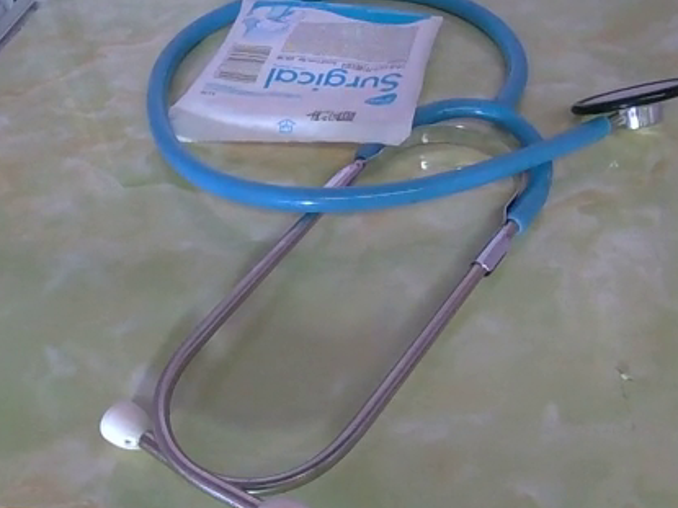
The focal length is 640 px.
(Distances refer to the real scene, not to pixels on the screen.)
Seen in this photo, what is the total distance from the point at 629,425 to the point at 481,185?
0.092 m

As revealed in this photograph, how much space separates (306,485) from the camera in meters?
0.162

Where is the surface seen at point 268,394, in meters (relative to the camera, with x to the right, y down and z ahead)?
(-0.020, 0.040, 0.180)

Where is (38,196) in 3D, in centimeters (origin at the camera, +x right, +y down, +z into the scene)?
(-11.3, -2.1, 24.7)

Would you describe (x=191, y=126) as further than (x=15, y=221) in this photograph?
Yes

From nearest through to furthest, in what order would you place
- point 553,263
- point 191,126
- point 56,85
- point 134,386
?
point 134,386 < point 553,263 < point 191,126 < point 56,85

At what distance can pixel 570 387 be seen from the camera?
17.7cm

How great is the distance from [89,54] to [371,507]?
25.8 centimetres

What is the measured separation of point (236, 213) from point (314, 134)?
0.139ft

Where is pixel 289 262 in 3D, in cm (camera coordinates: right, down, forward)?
(-1.6, 0.3, 21.5)

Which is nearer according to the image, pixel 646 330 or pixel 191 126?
pixel 646 330

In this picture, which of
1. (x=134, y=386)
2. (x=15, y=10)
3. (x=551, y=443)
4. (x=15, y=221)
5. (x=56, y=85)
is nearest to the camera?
(x=551, y=443)

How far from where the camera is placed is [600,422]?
16.8 cm

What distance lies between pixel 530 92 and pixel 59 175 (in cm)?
19.4

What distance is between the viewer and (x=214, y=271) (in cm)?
21.5

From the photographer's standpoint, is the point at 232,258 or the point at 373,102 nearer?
the point at 232,258

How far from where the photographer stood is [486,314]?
19.6 centimetres

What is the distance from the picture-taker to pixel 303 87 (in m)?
0.267

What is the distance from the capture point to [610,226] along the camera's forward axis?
21.9cm

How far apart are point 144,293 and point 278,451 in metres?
0.075

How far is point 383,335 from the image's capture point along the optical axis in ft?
0.630

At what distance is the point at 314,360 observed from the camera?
7.38 inches
